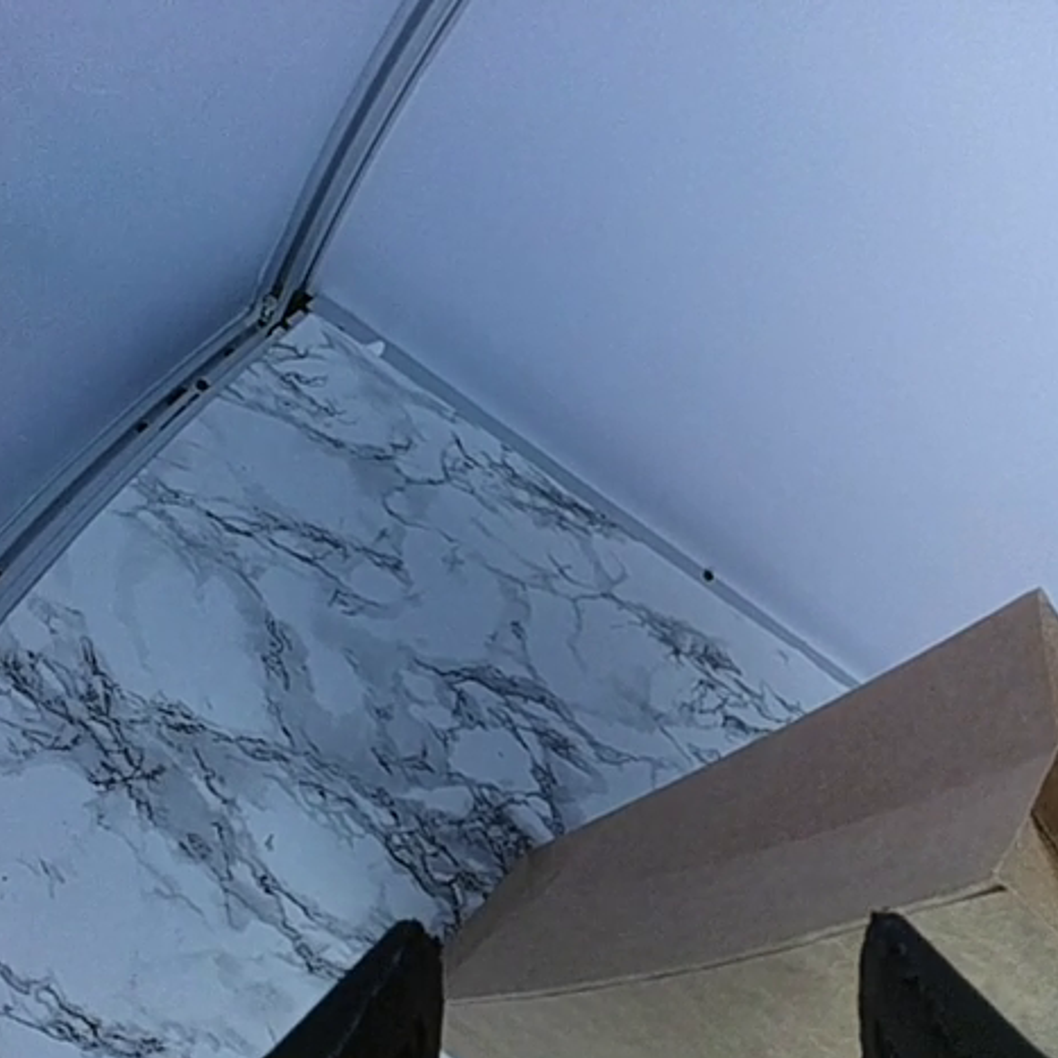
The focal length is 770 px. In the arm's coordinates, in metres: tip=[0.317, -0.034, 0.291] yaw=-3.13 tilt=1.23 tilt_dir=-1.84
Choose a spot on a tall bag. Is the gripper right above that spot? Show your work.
Tall bag: pixel (669, 945)
Spot straight below the gripper: (256, 1020)
Offset right in the picture ≈ 0.070 m
Offset up in the picture ≈ 0.024 m
Picture right, in the arm's axes = (cos(yaw), sin(yaw)) = (cos(-3.13), sin(-3.13)) = (-1.000, -0.012)
Picture up, in the arm's axes = (-sin(yaw), cos(yaw)) = (0.012, -1.000)
Move = offset right * picture right + offset up * picture up = 0.070 * (-1.000, -0.012) + 0.024 * (0.012, -1.000) = (-0.070, -0.025) m
New position = tip + move = (0.317, -0.034) + (-0.070, -0.025) = (0.247, -0.059) m
Distance to move = sqrt((-0.070)^2 + (-0.025)^2) = 0.074 m
Lined up (within 0.02 m)? 0.074 >= 0.02, so no
